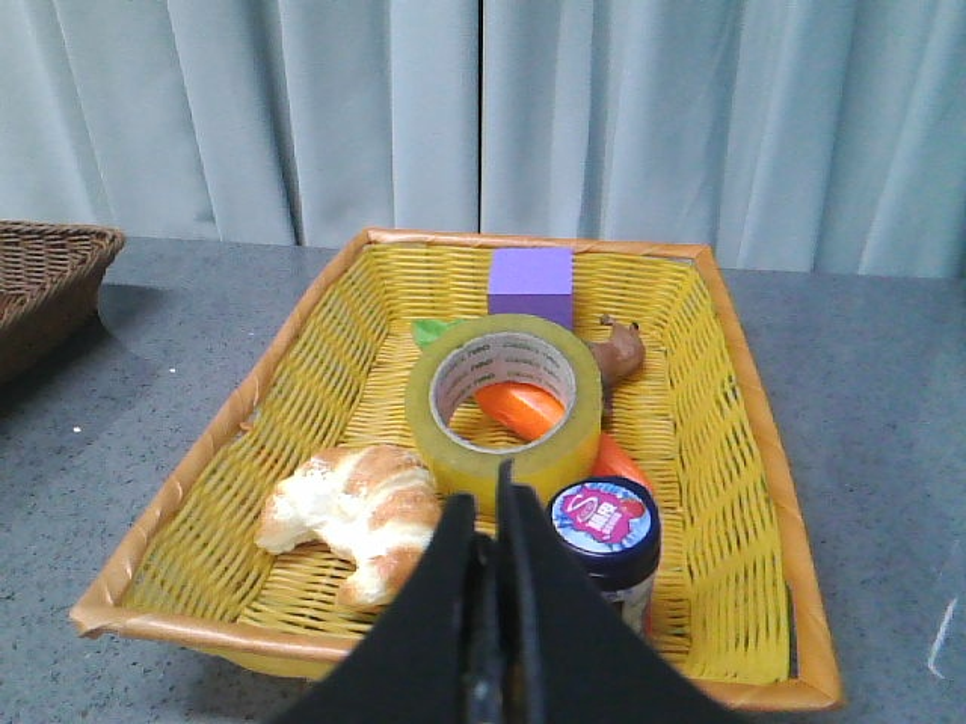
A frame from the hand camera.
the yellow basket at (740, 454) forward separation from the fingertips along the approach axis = 9.9 in
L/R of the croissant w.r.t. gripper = left
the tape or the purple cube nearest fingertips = the tape
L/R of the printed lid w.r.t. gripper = right
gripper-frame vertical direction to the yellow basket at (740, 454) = down
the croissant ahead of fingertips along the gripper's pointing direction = 8.4 in
